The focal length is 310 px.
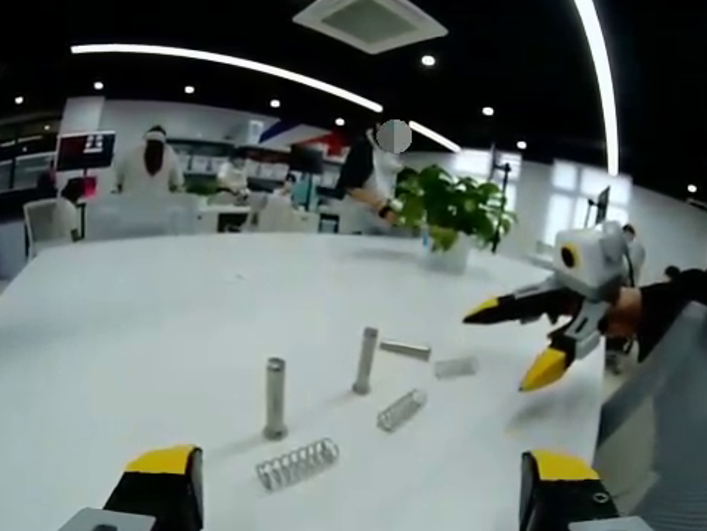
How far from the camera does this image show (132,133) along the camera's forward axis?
381.1 centimetres

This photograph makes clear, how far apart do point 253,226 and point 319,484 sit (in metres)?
3.039

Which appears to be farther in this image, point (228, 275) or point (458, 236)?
point (458, 236)

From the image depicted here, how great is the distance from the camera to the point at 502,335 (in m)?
0.442

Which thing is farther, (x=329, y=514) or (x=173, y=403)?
(x=173, y=403)

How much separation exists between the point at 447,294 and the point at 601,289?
1.374 feet

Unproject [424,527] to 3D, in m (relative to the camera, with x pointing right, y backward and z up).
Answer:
(0.038, -0.123, -0.141)

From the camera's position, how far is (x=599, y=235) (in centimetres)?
24.4

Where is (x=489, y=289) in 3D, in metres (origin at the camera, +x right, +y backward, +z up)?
(0.360, -0.775, -0.058)

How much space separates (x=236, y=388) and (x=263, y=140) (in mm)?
5912

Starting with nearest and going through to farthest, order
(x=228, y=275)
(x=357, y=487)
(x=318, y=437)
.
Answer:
(x=357, y=487)
(x=318, y=437)
(x=228, y=275)

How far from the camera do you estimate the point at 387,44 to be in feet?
8.019

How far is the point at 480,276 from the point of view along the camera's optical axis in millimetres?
952

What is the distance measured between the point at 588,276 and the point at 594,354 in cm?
27.8

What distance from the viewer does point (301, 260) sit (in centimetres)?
79.7

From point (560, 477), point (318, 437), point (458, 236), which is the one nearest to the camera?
point (560, 477)

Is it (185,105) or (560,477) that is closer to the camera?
(560,477)

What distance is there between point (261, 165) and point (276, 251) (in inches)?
183.28

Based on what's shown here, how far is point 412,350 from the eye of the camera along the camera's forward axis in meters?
0.343

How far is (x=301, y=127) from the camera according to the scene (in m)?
5.503

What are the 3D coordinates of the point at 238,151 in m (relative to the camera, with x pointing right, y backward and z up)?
(-1.915, -4.759, 1.955)

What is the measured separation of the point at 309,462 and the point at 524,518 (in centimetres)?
14.0

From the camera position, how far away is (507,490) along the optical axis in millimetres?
148
